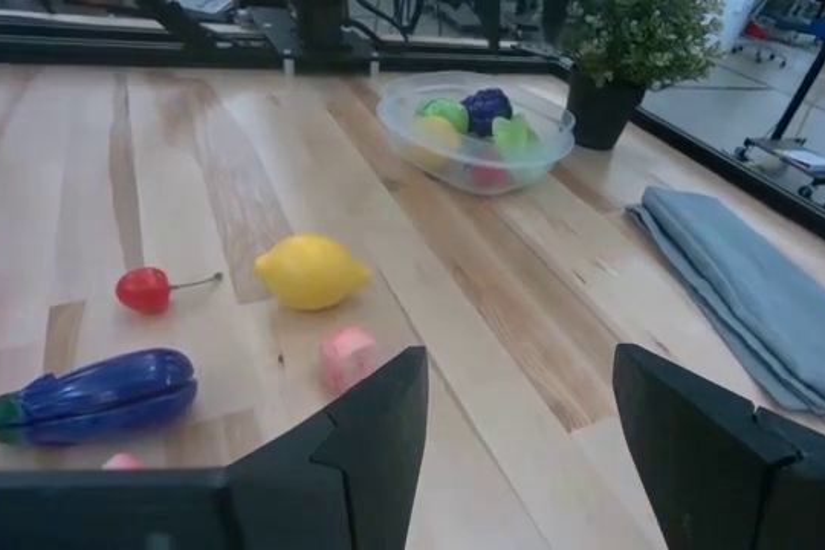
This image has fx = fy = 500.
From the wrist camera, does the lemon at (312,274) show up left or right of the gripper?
For the lemon at (312,274), it's left.
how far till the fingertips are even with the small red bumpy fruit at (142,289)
About 141 mm, forward only.
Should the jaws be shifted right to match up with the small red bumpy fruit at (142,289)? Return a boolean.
false
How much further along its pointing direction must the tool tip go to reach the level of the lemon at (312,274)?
Close to 156 mm.
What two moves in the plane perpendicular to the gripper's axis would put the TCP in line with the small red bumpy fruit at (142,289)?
Move 184 mm to the left and 40 mm down.
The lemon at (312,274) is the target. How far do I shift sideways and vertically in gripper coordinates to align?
To center the lemon at (312,274) on the tool axis, the gripper moves 99 mm to the left and 37 mm down.
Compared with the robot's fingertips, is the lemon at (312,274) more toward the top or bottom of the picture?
The lemon at (312,274) is nearer the top of the picture than the robot's fingertips.
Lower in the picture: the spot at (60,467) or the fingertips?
In the picture, the spot at (60,467) appears lower than the fingertips.
